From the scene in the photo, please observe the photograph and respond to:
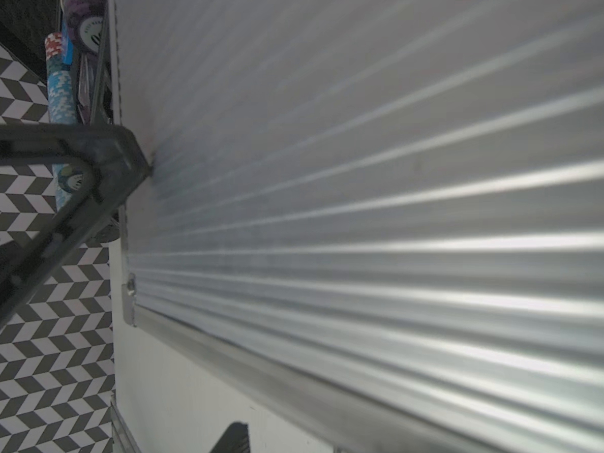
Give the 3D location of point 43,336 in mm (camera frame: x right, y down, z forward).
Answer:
(-426, 170, 548)

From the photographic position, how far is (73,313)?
1.887 feet

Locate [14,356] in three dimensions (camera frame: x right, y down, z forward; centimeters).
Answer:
(-45.6, 19.2, 52.4)

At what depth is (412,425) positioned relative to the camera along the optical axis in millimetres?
75

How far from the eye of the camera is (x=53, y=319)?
0.555 meters

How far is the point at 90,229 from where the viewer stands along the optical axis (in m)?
0.119

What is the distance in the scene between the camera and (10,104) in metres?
0.541

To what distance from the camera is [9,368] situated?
1.707 feet

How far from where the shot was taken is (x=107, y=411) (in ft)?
2.042

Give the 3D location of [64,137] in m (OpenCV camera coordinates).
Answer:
(-0.073, -0.026, 0.104)

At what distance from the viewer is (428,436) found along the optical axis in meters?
0.073

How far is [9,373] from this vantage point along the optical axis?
1.710ft
